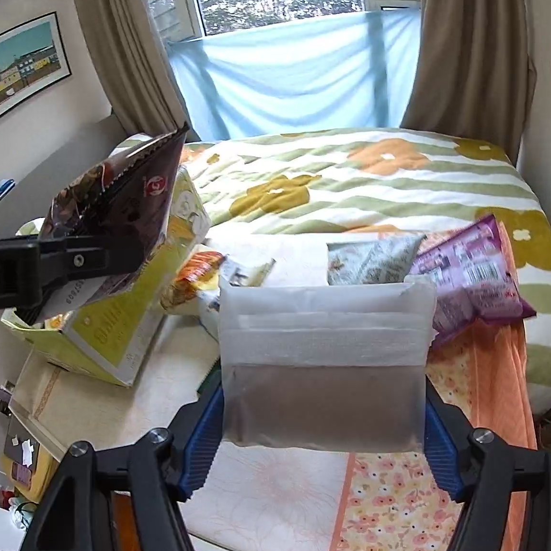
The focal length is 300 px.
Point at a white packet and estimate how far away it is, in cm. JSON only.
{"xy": [323, 366], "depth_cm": 9.4}
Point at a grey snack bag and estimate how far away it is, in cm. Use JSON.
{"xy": [384, 260], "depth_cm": 26.9}
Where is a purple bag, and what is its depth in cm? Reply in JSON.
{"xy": [467, 267], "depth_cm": 24.7}
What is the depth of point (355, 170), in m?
0.895
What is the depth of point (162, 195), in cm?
11.7
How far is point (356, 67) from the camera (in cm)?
108.3
